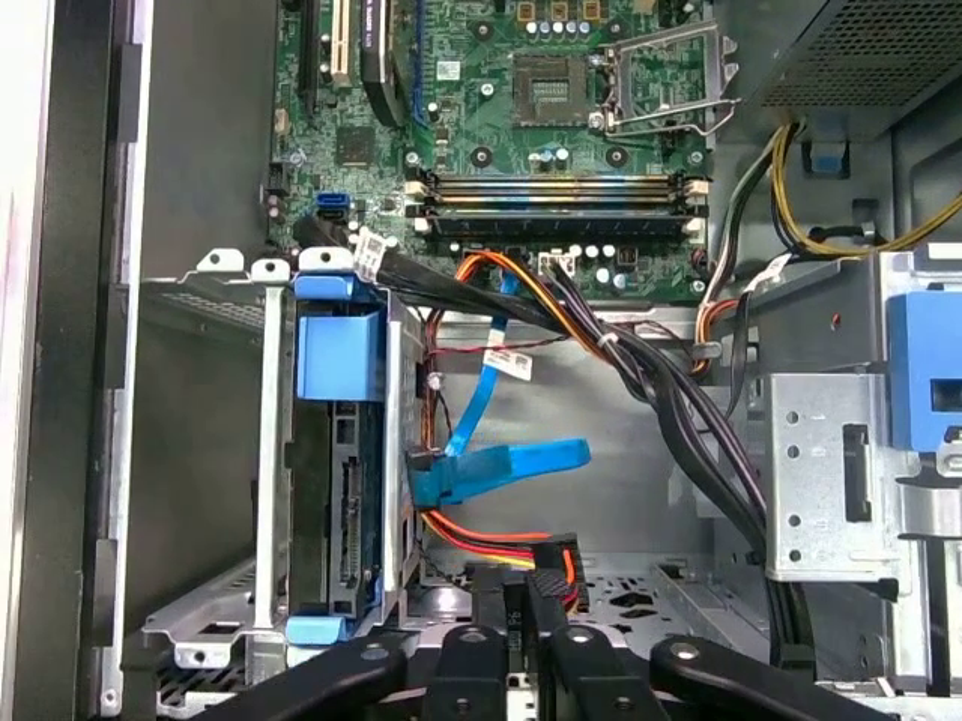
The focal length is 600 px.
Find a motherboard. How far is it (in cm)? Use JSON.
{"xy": [445, 126], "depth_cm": 33.5}
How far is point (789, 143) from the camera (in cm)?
31.2
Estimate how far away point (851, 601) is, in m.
0.189
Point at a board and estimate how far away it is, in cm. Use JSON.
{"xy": [472, 53], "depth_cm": 33.8}
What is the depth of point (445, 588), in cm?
25.0
